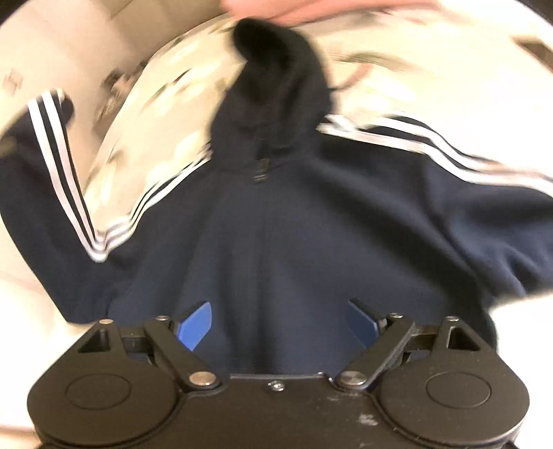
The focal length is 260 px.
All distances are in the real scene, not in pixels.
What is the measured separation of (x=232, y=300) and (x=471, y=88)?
1.545ft

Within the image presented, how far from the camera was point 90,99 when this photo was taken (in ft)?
3.612

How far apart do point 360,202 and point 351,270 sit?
0.230ft

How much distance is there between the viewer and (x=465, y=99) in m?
0.268

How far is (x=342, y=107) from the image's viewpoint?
323 millimetres

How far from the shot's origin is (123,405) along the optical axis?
0.040m

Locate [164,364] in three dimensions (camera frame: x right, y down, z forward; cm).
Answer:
(-3.5, 3.7, 6.4)

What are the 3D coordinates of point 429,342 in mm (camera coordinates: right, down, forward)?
(57, 39, 82)

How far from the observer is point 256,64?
366mm

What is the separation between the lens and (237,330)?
0.255 metres

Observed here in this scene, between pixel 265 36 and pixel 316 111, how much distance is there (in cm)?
18.4

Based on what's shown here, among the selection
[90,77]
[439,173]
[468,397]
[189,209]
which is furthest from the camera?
[90,77]

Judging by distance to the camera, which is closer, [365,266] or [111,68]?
[365,266]

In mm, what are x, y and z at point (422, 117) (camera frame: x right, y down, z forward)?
(190, -168, 281)

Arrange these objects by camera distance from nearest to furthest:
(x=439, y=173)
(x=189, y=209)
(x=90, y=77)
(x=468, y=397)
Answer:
(x=468, y=397) < (x=439, y=173) < (x=189, y=209) < (x=90, y=77)

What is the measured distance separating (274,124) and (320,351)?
0.919 ft

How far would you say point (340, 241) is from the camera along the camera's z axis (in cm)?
25.6

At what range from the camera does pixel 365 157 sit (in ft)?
0.868

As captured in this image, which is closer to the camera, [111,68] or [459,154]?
[459,154]

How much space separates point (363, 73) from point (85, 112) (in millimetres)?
1632

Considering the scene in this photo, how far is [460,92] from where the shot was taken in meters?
0.275

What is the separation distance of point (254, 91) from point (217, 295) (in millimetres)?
307

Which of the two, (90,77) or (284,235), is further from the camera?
(90,77)
